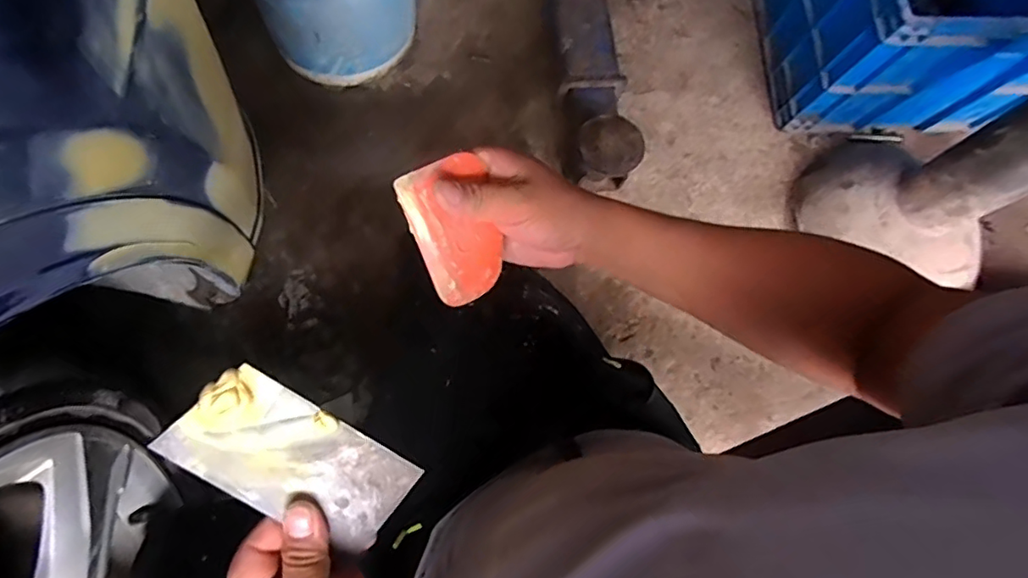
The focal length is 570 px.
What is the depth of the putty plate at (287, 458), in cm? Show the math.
Edge pixels: (193, 405), (385, 523)
Actual size ≈ 12.0 cm
Size in pixels = √((385 − 193)² + (523 − 405)²) = 225 px
Distance from the camera = focal length × actual size / size in pixels = 570 × 12.0 / 225 = 30.4 cm
